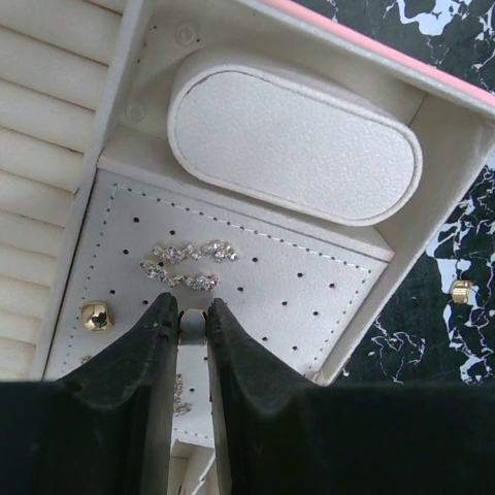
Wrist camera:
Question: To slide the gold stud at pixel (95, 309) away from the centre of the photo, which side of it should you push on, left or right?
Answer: Right.

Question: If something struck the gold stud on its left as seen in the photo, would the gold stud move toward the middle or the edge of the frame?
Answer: The middle.

